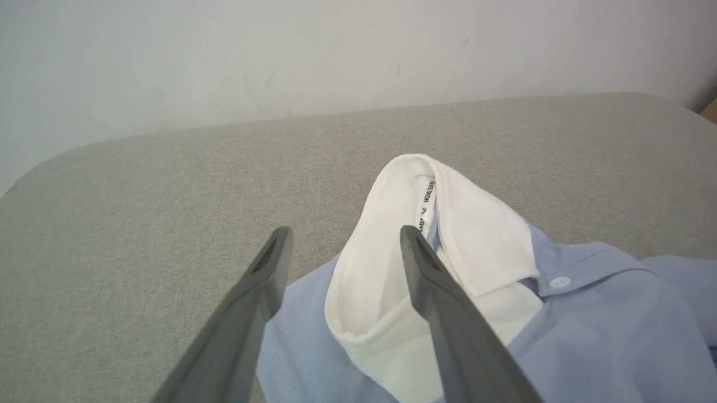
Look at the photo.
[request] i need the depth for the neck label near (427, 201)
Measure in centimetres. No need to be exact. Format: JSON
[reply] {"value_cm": 20}
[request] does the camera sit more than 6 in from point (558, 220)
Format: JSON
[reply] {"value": true}
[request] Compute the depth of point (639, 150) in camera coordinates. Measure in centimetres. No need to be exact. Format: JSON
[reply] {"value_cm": 35}
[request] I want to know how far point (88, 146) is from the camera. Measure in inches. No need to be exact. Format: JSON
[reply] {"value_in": 13}
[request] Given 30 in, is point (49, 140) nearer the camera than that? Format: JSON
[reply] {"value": true}
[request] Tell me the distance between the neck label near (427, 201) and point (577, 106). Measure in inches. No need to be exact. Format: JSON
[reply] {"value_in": 17}
